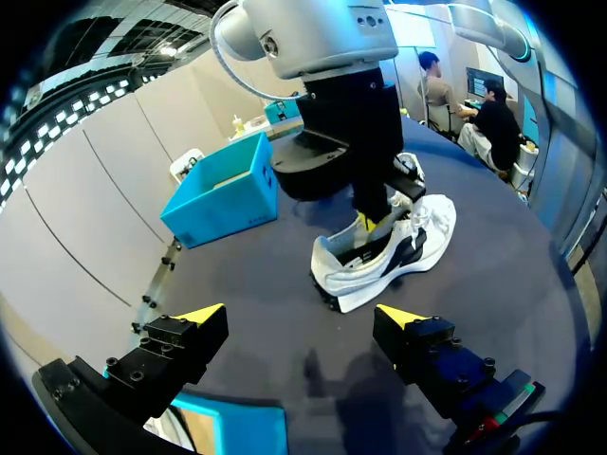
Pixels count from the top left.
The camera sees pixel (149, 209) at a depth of 170.2 centimeters.
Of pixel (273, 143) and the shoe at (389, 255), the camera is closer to the shoe at (389, 255).
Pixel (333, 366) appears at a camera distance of 23.4 centimeters.
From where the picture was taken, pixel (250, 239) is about 47.7 centimeters away.
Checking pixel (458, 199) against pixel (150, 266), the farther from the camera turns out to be pixel (150, 266).
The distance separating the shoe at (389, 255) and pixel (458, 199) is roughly 28.7 centimeters.
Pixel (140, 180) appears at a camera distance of 158.9 centimeters.
